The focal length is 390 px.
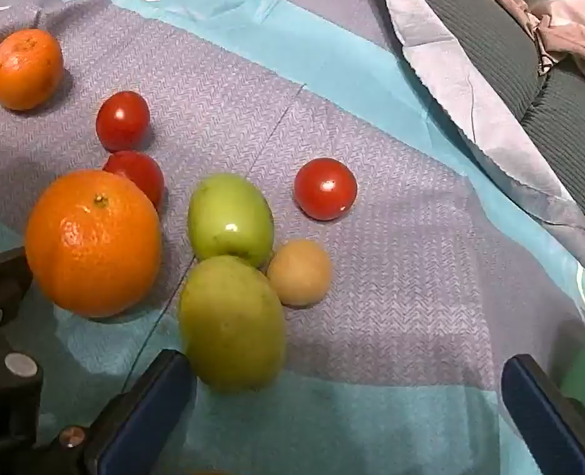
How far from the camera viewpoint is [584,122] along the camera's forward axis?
0.416 m

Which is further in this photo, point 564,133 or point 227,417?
point 564,133

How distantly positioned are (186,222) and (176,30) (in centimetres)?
14.0

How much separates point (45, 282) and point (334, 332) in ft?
0.355

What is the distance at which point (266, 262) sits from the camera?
0.158 m

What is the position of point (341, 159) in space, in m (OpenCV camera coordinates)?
(0.028, -0.046, 0.222)

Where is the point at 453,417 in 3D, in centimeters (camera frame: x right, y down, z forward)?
(5.5, 6.4, 11.5)

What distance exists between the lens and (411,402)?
0.124 metres

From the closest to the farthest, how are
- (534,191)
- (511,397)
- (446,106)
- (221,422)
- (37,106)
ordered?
(511,397), (221,422), (37,106), (534,191), (446,106)

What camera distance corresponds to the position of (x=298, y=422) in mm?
119

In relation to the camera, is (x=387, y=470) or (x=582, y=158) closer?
(x=387, y=470)

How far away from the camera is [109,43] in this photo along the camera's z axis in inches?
7.86

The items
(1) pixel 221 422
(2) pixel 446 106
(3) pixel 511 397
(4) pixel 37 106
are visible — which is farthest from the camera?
(2) pixel 446 106

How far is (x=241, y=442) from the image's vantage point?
109mm

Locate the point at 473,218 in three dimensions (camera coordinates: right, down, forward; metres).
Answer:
(0.112, -0.013, 0.219)

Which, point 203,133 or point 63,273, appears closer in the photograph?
point 63,273

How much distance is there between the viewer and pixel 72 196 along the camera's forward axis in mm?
97

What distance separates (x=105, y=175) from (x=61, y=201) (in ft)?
0.059

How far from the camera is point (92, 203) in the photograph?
9.9 cm

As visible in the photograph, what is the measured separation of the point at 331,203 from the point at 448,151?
0.755 feet

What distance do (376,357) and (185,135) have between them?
0.147 metres

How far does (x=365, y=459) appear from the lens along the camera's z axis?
0.363 ft
